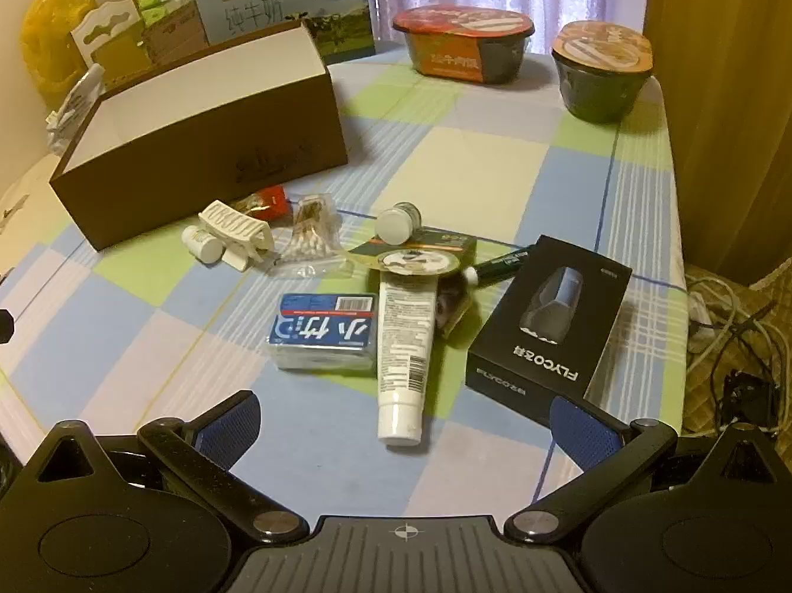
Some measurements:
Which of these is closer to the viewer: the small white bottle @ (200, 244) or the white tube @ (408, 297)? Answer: white tube
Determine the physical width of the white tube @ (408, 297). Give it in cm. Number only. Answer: 3.4
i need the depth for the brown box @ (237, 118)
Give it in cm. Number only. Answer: 40.7
